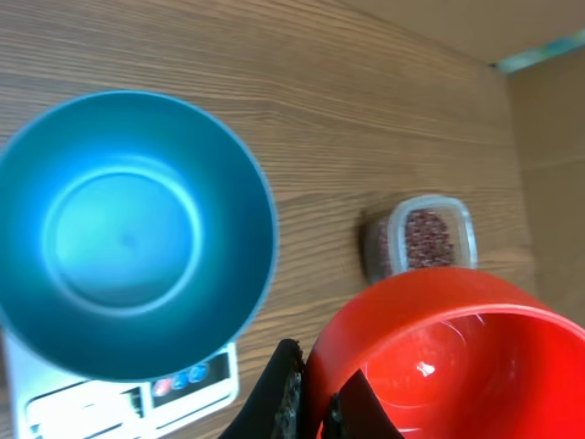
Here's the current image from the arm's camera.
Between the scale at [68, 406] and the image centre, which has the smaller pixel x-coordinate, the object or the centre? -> The object.
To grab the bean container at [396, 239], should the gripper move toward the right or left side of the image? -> Right.
